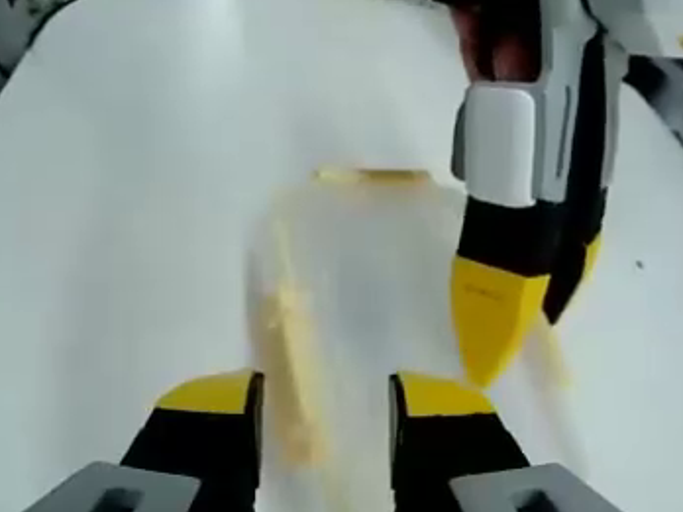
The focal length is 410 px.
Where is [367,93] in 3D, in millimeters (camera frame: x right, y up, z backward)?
(26, 151, -368)

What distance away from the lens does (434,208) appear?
302 millimetres

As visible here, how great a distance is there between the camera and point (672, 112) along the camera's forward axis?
10.090 feet

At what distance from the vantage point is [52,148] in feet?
0.74

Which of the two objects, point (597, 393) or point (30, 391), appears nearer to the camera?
point (30, 391)

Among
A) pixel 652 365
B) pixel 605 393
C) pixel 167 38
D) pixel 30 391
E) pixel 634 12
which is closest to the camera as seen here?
pixel 634 12

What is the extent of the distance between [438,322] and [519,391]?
70mm

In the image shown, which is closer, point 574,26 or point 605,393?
point 574,26

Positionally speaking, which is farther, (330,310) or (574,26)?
(330,310)

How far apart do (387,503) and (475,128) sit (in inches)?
6.75

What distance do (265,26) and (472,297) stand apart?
38.9 cm

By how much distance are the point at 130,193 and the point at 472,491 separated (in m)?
0.24

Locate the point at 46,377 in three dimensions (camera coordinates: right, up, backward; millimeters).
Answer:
(-138, -64, -157)

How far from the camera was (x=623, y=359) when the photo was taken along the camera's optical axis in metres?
0.27

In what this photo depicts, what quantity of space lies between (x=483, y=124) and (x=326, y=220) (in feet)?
0.55

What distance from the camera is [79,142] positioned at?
236 mm

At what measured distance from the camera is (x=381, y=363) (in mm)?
220

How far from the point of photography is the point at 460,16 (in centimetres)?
14.6

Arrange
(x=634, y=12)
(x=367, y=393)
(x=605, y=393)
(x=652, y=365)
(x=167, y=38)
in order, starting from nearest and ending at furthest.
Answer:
(x=634, y=12), (x=367, y=393), (x=605, y=393), (x=652, y=365), (x=167, y=38)

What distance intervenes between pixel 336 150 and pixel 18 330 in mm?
246

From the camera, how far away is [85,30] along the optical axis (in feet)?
1.00

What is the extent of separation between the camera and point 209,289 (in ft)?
0.70

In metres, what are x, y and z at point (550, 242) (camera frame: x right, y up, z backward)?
(0.063, 0.002, -0.114)
